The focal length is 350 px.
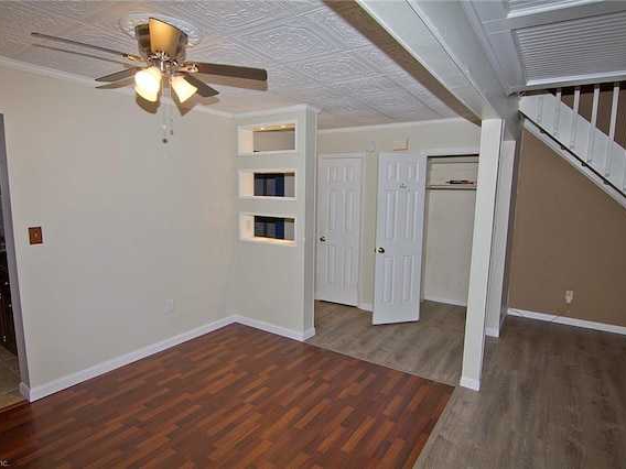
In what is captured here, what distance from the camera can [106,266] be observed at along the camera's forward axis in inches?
124

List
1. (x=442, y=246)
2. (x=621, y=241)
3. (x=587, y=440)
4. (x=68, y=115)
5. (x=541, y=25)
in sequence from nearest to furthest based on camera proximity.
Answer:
(x=541, y=25), (x=587, y=440), (x=68, y=115), (x=621, y=241), (x=442, y=246)

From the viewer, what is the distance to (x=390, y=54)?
2160 millimetres

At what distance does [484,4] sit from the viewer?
1556mm

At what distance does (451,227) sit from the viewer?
5.03m

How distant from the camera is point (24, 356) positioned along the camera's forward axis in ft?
8.89

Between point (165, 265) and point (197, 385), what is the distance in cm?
125

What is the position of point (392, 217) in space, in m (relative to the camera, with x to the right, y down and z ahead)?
(1.00, -0.21, 4.32)

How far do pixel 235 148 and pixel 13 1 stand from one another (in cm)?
257

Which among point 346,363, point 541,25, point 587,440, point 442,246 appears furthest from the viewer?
point 442,246

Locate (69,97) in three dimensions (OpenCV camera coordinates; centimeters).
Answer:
(-192, -108, 282)

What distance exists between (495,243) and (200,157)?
345cm

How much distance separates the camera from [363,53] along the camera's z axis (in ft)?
7.06

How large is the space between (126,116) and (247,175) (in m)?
1.48

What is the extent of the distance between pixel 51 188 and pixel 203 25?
186cm

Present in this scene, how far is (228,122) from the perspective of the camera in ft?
13.5

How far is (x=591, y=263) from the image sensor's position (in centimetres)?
420

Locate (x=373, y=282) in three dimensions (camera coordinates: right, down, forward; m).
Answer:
(0.84, 0.67, 4.86)

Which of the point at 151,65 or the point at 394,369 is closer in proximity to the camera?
the point at 151,65

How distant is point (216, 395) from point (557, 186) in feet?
14.8

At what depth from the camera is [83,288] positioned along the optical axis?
2996 millimetres

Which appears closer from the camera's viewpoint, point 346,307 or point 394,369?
point 394,369
